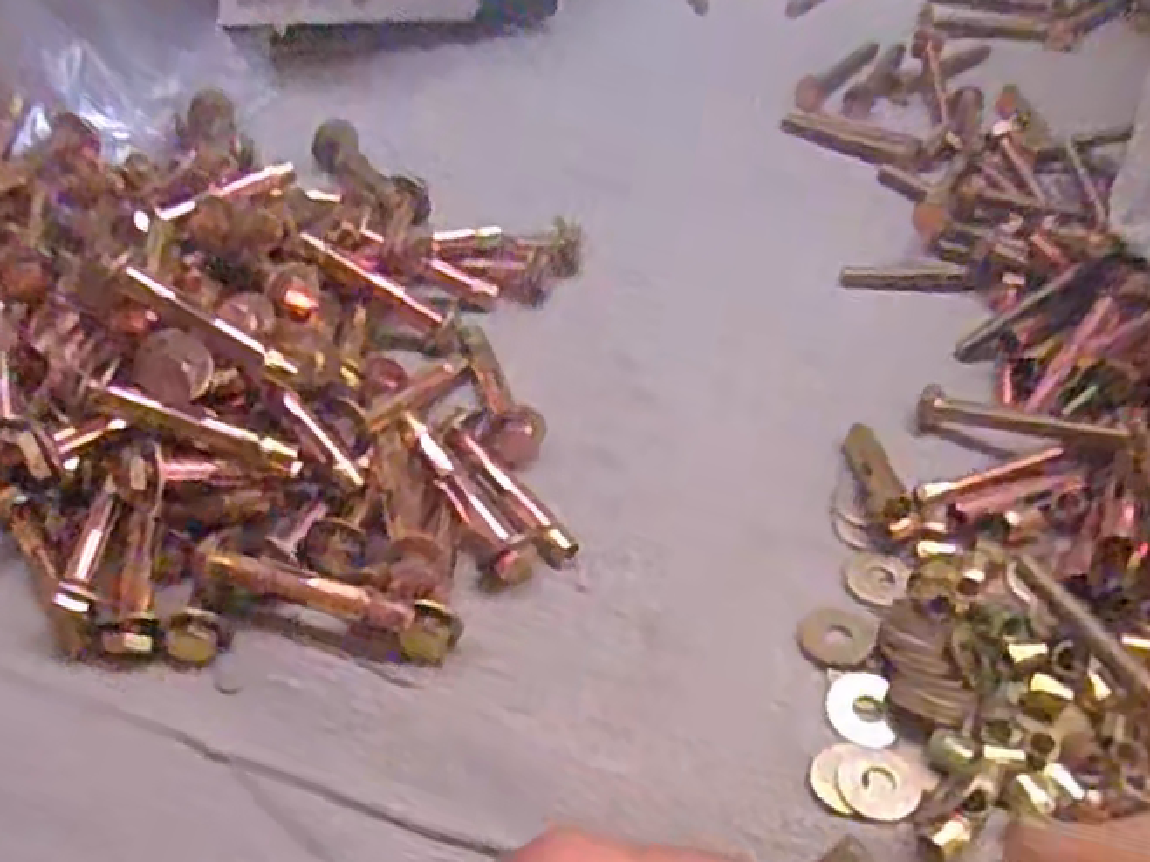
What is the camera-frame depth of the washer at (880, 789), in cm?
29.3
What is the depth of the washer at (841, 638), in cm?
32.5
